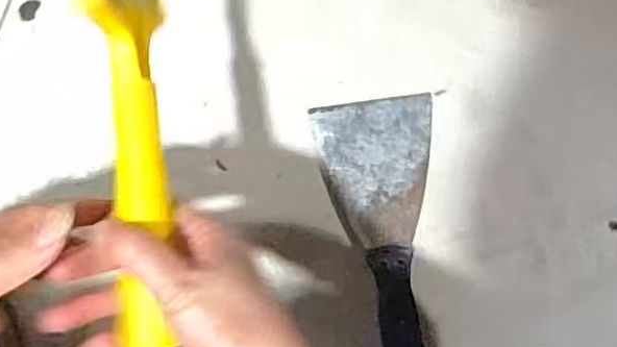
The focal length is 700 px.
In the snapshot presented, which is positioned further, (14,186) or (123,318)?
(14,186)

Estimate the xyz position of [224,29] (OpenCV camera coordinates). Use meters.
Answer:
(-0.065, -0.111, 0.544)

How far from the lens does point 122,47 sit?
1.102 feet

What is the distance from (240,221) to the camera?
556mm

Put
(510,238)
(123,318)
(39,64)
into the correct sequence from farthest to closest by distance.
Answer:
(510,238) > (39,64) > (123,318)

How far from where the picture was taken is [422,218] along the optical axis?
22.75 inches

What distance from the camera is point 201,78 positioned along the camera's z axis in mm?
546

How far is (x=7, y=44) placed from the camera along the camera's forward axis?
53.0 centimetres

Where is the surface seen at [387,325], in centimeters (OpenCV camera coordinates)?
(6.3, 12.3, 56.4)

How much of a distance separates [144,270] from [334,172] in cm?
26.9

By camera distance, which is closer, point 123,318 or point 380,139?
point 123,318

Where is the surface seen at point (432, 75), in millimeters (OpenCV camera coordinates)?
(98, -78, 561)

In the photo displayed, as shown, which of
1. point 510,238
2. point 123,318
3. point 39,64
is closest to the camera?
point 123,318

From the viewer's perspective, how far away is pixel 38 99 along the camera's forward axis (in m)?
0.541

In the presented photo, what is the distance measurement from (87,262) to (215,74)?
0.229m

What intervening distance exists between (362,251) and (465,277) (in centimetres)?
9.6

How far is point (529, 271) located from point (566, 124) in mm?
126

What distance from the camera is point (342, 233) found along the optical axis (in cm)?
56.3

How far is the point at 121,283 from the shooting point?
0.335m

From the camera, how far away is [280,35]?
0.545 m

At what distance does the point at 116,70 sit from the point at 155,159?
4.7cm

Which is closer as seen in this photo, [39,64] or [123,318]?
[123,318]

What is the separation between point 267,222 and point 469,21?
0.226m
